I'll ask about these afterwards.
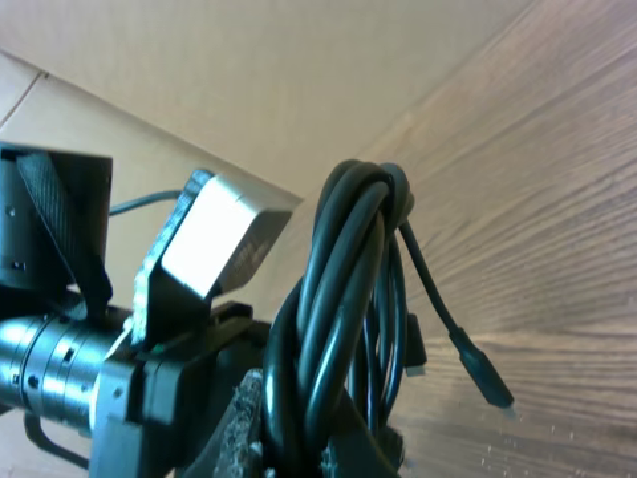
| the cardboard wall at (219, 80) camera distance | 73.9 cm |
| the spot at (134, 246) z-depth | 91.7 cm |
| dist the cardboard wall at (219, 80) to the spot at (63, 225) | 62.7 cm |
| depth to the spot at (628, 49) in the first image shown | 33.2 cm |
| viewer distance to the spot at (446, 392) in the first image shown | 36.7 cm |
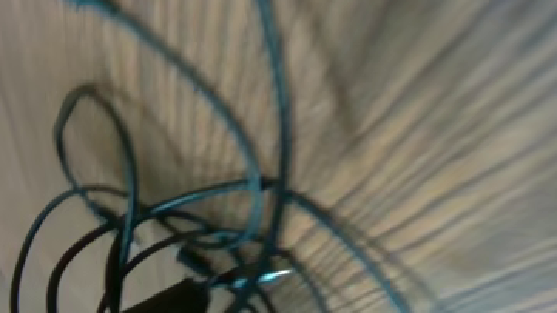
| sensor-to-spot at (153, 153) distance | 26.8 cm |
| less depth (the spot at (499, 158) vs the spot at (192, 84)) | the spot at (499, 158) |
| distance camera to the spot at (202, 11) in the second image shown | 18.0 cm |
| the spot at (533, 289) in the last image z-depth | 17.4 cm |
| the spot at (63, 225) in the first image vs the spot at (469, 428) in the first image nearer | the spot at (63, 225) in the first image |
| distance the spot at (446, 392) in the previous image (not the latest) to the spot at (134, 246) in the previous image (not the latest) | 75.5 cm |
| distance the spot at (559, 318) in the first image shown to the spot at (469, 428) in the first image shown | 10.9 cm |
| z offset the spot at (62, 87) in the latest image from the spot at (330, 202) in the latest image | 7.2 cm |
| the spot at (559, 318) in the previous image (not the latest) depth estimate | 29.7 cm |
